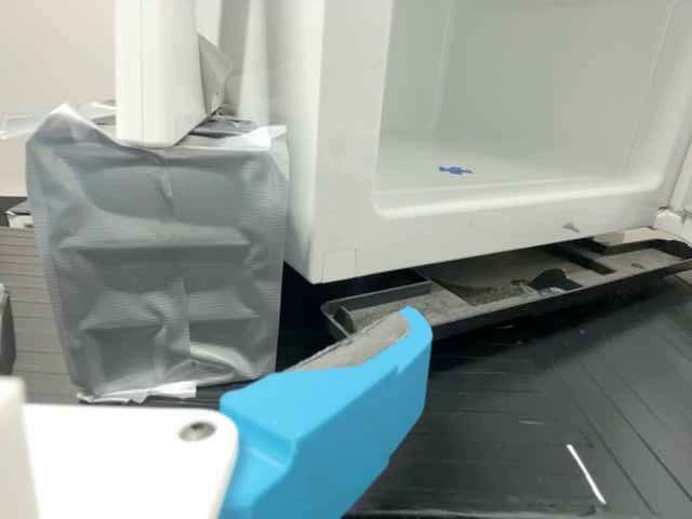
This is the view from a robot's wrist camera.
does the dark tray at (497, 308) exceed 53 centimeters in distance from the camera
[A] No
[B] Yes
A
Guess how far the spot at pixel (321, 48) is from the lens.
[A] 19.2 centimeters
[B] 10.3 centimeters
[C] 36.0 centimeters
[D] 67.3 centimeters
A
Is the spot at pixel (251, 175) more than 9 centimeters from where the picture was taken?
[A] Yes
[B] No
A
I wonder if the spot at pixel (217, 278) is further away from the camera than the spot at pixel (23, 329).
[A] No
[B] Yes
A
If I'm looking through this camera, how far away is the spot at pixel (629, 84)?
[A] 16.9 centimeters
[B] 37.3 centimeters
B
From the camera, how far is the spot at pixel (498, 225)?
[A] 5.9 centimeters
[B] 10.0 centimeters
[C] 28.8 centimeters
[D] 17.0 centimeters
C
